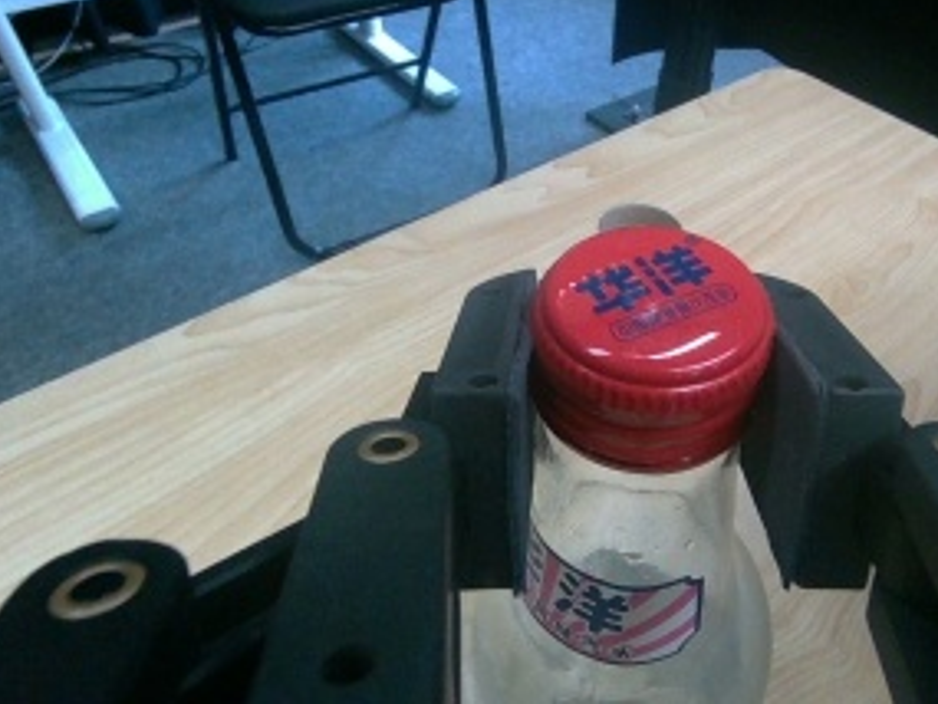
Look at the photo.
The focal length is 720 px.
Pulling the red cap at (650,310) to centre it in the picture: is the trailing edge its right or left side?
right
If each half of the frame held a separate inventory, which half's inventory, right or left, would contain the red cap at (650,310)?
right
